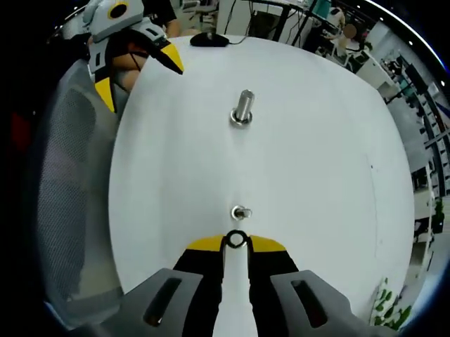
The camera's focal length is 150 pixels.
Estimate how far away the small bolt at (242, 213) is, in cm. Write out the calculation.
Physical size ≈ 2.8 cm
Endpoints: (230, 213), (251, 213)
Size in pixels = 251 - 230 = 21 px
Distance = focal length * physical size / size in pixels = 150 * 2.8 / 21 = 20.0 cm
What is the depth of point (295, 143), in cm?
24.4
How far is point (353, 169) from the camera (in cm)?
25.1
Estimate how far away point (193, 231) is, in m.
0.188
